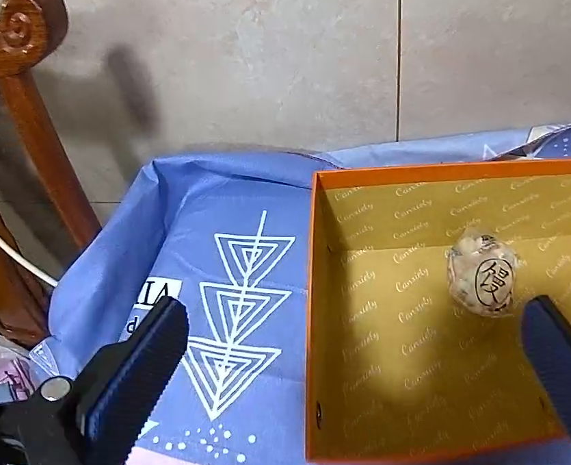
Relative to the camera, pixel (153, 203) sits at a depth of 44.9 centimetres.
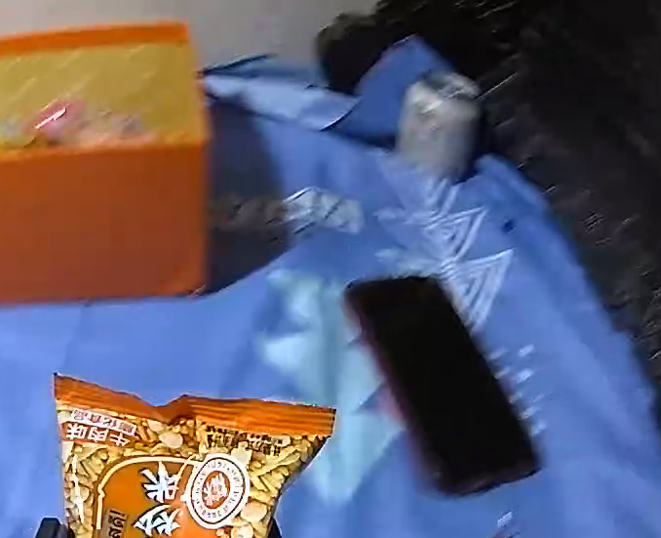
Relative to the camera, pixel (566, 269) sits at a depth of 45.3 centimetres.
